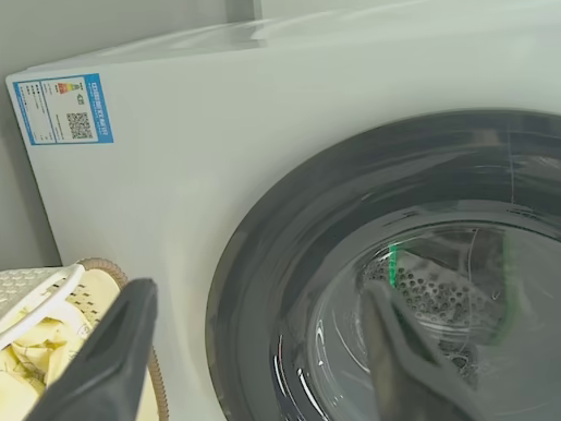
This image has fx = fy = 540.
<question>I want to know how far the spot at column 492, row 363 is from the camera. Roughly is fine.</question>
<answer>52 centimetres</answer>
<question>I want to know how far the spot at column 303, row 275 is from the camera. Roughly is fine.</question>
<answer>48 centimetres</answer>
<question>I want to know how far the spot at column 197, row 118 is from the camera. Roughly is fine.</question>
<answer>45 centimetres</answer>
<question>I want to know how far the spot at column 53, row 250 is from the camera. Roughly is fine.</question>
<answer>62 centimetres</answer>
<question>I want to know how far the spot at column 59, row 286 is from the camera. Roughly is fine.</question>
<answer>43 centimetres</answer>
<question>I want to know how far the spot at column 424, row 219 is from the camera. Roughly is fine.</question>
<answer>43 centimetres</answer>
